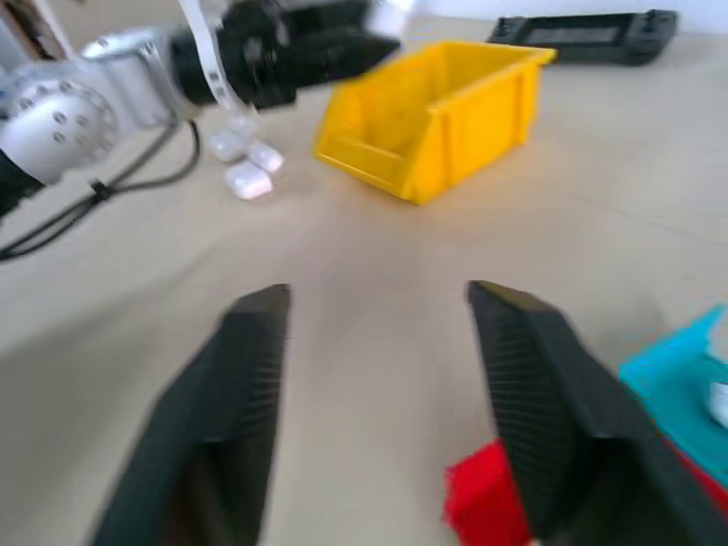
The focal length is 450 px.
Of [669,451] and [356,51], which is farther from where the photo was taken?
[356,51]

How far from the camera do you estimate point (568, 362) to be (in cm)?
6.5

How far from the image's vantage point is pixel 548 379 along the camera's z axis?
64 millimetres

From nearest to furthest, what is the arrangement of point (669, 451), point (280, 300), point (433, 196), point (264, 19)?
point (669, 451) < point (280, 300) < point (264, 19) < point (433, 196)

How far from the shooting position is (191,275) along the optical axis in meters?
0.349

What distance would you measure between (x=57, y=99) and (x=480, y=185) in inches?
12.29

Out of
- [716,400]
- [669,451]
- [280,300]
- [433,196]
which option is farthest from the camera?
[433,196]

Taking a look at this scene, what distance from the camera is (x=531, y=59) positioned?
37.4cm

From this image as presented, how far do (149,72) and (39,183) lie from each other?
0.100 meters

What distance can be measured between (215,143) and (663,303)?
434mm

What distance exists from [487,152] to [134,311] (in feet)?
1.026

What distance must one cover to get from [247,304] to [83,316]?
1.016 feet

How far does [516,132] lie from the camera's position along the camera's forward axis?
0.405 metres

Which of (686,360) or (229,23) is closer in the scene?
(686,360)

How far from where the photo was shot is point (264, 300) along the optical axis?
0.086 metres

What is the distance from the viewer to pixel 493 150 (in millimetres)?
394

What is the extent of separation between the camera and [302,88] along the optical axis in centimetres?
29.1

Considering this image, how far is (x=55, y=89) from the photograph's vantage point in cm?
26.7

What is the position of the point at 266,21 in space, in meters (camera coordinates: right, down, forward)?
(-0.054, -0.152, 0.269)

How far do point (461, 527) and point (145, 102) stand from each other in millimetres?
306

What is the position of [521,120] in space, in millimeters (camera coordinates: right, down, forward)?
(145, -135, 396)

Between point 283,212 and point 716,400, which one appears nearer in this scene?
point 716,400

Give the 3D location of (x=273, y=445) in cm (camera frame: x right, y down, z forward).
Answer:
(-1.5, 3.0, 7.9)
